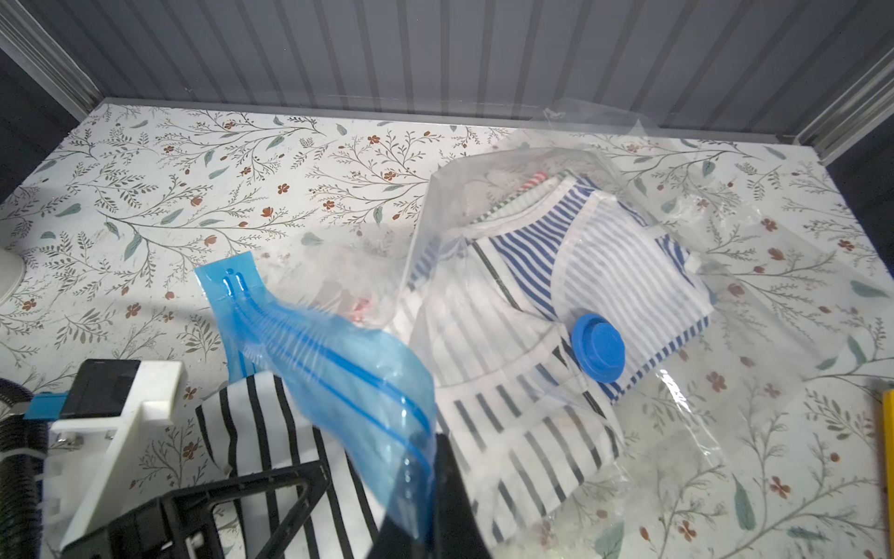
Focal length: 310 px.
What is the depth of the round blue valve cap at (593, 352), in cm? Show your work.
True size ≈ 3.8 cm
Edges: (581, 365), (616, 330)
Size in pixels = √((616 − 581)² + (365 − 330)²) = 49 px
Distance = focal length × true size ÷ size in pixels = 310 × 3.8 ÷ 49 = 24.0 cm
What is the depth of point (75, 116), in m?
0.537
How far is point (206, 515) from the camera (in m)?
0.148
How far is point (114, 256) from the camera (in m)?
0.387
